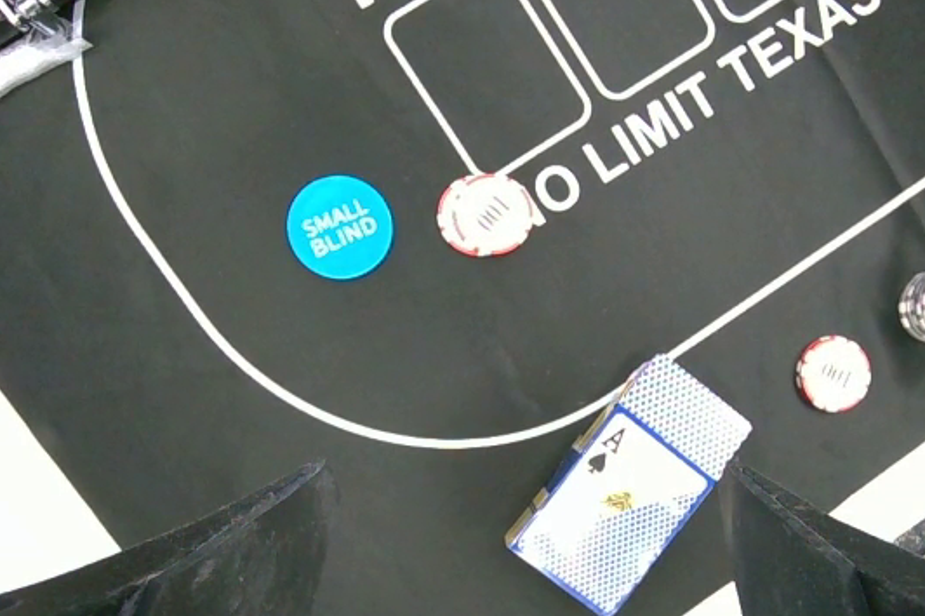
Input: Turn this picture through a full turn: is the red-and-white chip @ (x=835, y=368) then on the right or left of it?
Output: Right
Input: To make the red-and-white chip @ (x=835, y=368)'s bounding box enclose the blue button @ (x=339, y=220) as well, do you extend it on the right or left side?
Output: Left
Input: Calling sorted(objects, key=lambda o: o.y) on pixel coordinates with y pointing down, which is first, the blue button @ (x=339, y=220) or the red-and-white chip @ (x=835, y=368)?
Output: The blue button
